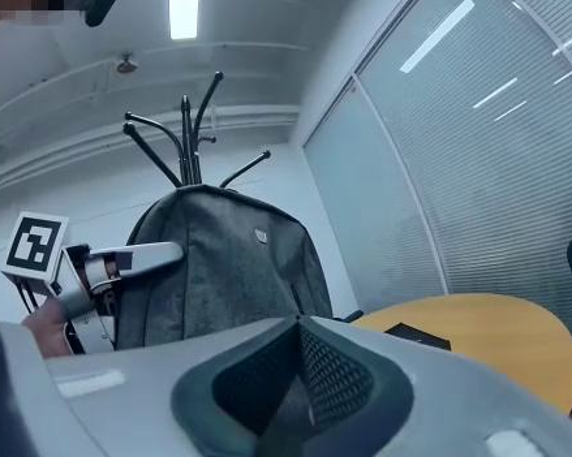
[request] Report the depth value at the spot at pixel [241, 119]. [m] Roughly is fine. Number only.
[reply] 1.9
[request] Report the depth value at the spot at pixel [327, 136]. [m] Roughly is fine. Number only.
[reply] 1.7
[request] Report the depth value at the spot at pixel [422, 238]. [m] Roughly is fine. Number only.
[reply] 1.1
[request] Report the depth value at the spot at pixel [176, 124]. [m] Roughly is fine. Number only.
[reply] 1.7
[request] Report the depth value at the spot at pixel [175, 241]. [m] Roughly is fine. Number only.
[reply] 0.2
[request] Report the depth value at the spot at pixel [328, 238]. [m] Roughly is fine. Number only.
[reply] 2.1
